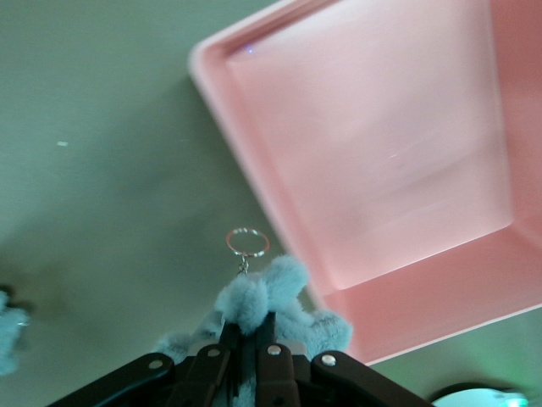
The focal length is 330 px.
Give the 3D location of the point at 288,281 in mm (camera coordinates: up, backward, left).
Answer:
(-40, -169, -8)

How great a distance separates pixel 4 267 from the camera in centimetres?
36.2

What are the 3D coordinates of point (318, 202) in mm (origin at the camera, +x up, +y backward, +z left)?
(3, -352, -48)

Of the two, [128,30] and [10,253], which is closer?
[128,30]

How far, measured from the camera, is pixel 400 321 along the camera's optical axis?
0.352 meters

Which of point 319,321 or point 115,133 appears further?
point 115,133

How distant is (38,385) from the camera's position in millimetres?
454

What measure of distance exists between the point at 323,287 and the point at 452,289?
13.9 centimetres

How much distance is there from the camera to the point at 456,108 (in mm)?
313

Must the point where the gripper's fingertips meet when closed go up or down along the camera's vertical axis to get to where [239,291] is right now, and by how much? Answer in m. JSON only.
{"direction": "up", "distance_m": 0.019}

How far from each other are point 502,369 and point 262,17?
0.601m

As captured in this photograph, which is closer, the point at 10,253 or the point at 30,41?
the point at 30,41

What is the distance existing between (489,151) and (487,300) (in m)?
0.153

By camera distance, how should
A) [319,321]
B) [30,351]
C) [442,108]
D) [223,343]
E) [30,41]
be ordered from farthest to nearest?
[30,351], [442,108], [30,41], [319,321], [223,343]

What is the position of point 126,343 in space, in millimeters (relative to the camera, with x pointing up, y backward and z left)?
(-183, -429, 193)

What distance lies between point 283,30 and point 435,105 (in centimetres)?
16.1

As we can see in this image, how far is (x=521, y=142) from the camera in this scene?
312 mm

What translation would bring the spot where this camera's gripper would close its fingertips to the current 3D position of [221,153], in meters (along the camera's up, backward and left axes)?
(0.110, -0.154, 0.039)

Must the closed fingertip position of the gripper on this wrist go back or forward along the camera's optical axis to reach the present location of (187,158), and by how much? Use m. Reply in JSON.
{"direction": "forward", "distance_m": 0.155}

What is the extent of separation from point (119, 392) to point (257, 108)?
0.832 ft

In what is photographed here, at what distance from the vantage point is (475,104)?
313 mm

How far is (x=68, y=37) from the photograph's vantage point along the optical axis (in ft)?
0.869

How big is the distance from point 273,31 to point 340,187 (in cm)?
16.2

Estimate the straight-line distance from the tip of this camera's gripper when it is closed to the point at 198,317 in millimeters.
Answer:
277

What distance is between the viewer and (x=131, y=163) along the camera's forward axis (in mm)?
317

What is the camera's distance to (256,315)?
0.150 meters

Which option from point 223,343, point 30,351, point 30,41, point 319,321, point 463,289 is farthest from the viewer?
point 30,351
